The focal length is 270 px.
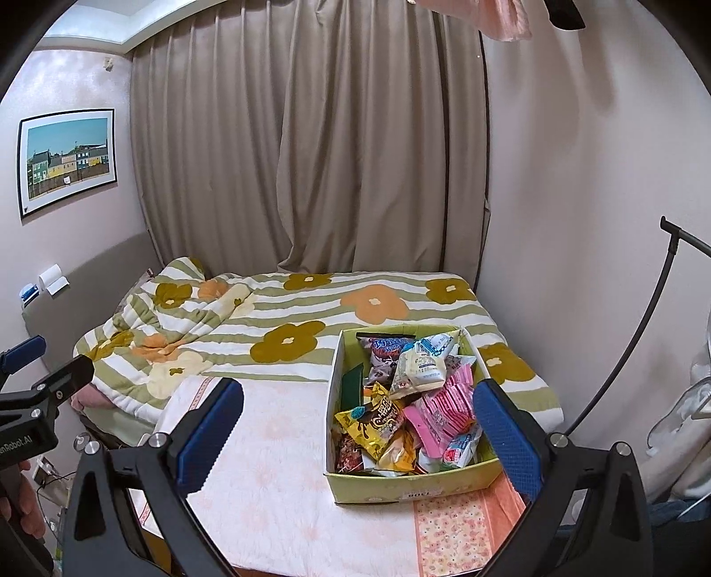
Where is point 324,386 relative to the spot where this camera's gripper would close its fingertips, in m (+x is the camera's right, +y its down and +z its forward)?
(-0.069, 0.146, 0.437)

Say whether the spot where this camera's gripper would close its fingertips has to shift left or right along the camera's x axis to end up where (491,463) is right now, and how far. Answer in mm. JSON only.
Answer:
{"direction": "right", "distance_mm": 165}

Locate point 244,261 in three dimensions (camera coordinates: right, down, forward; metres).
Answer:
(-0.713, -0.266, 1.631)

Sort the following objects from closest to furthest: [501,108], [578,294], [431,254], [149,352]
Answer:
[578,294] → [149,352] → [501,108] → [431,254]

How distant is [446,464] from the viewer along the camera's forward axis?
29.7 cm

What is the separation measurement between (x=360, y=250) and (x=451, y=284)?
1.770 feet

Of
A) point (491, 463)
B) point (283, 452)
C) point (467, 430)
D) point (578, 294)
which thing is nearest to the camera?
point (491, 463)

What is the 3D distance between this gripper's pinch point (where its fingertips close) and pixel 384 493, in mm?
265

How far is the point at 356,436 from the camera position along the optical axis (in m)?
0.339

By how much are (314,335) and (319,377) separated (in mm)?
215

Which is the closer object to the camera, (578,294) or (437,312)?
(578,294)

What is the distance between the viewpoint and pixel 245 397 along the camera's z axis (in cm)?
53.2

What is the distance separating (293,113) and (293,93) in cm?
11.4

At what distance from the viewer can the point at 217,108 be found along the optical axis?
3.588 feet

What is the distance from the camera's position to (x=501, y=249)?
1203 millimetres

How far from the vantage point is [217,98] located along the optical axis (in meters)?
1.058

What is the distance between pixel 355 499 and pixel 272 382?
0.340 metres

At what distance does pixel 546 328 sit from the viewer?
83.3 cm

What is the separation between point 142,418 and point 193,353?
0.341 meters

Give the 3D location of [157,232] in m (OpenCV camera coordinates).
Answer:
(-1.333, -0.472, 1.421)

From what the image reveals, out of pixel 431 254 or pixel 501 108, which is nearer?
pixel 501 108

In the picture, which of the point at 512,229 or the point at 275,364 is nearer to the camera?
the point at 275,364

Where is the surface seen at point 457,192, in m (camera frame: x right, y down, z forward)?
(0.561, -0.604, 1.334)

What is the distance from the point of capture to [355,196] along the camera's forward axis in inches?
55.91

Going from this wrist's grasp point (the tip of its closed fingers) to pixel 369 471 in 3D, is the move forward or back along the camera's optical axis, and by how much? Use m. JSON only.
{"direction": "forward", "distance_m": 0.197}

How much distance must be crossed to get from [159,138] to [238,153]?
590mm

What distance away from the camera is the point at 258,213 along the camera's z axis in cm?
146.7
